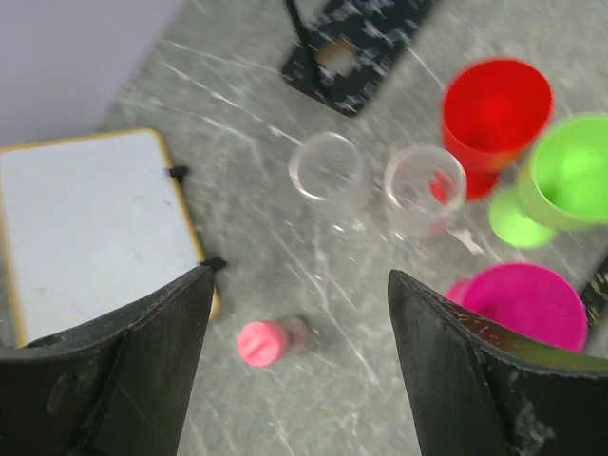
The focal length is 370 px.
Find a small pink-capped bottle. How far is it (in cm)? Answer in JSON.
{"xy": [264, 341], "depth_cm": 34.7}
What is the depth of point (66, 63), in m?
0.526
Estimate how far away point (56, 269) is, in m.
0.434
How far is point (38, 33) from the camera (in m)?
0.480
